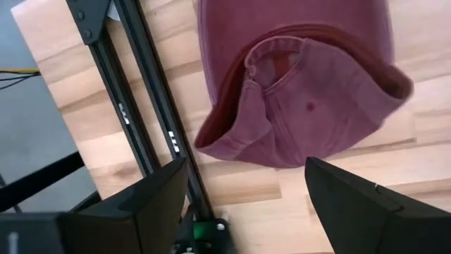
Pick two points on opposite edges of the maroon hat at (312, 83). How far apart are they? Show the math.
Physical span ≈ 16.9 cm
Opposite edges: (207, 83), (411, 83)
Span in the image = 411 - 207 = 204 px
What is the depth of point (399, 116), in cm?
24.5
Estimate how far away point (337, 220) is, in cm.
8.2
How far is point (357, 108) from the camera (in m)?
0.220
